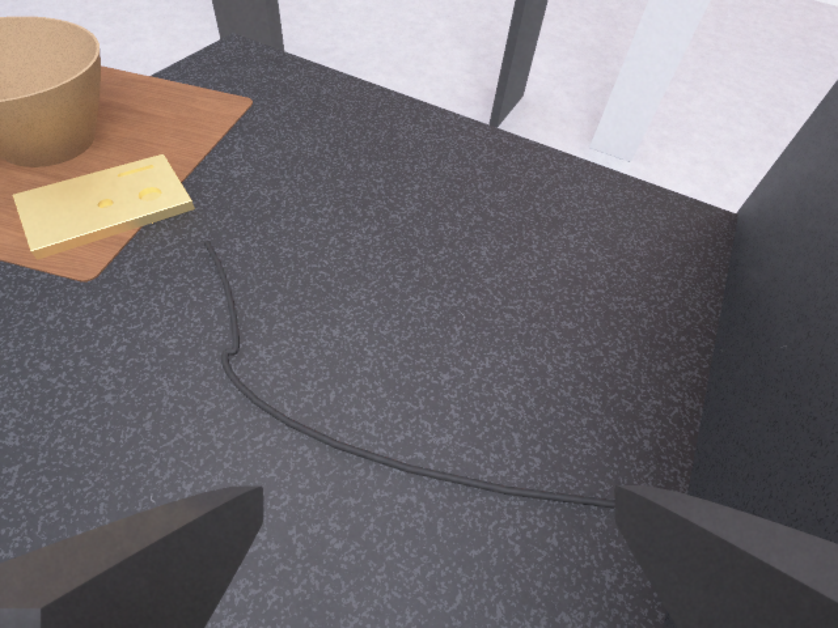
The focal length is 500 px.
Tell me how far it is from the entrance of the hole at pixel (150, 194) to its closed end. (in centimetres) 0.7 cm
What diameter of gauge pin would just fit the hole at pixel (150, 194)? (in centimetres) 2.2 cm
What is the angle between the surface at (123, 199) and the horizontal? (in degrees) 0°
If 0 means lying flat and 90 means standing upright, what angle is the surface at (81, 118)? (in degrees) 65°
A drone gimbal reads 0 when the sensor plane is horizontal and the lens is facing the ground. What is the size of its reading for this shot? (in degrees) 38°
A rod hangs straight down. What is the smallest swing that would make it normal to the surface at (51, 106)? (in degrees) 69°
